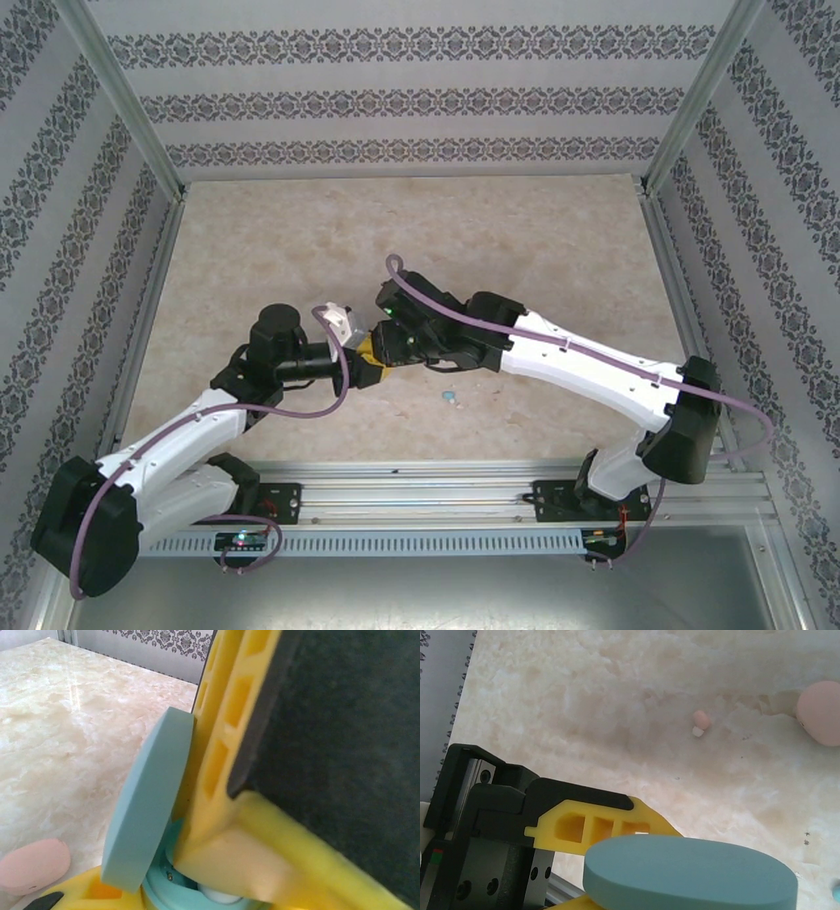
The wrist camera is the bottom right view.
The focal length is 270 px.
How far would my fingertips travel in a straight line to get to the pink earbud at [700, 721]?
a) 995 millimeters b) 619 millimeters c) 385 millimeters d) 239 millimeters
d
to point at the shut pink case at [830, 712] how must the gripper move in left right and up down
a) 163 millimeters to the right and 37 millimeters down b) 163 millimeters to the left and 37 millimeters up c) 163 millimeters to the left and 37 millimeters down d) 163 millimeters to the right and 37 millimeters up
d
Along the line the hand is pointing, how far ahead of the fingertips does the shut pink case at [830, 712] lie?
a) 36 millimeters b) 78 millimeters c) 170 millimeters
c
